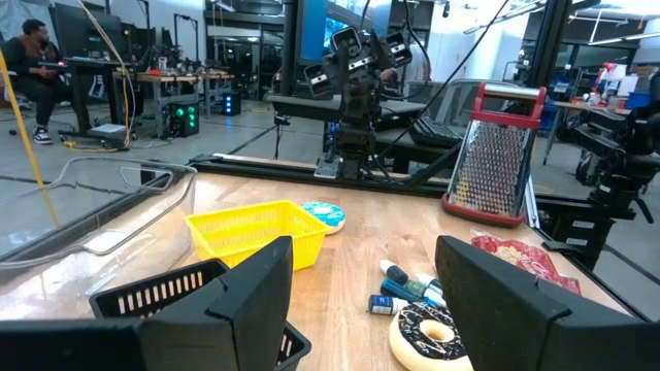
[request] Determine the axial distance between the fingertips and the donut near (x=427, y=345). Use a full sentence.
[reply] Along where the gripper points, the separation between its tips and the donut near (x=427, y=345) is 13.4 cm.
[request] What is the forward (approach-axis) distance from the jaw tips to the black basket near (x=136, y=299)? Use a full sentence.
[reply] Looking down the gripper's axis, the fingertips are behind the black basket near (x=136, y=299) by 14.3 cm.
[request] how far should the hand go to the side and up or down to be in front of the donut near (x=427, y=345)
Use a full sentence.
[reply] In the wrist camera view, aligning the jaws with the donut near (x=427, y=345) takes a move of 7.3 cm to the right and 17.6 cm down.
[request] how much do i slide the jaws over and up or down so they're lined up on the black basket near (x=136, y=299)
Use a full sentence.
[reply] Before approaching the black basket near (x=136, y=299), the arm must first move 18.3 cm to the left and 13.4 cm down.
[request] How much left-right adjustment before the fingers are lined up with the small bottle near (x=395, y=273)? Use a full sentence.
[reply] Relative to the jaws, the side-to-side position of the small bottle near (x=395, y=273) is 6.7 cm to the right.
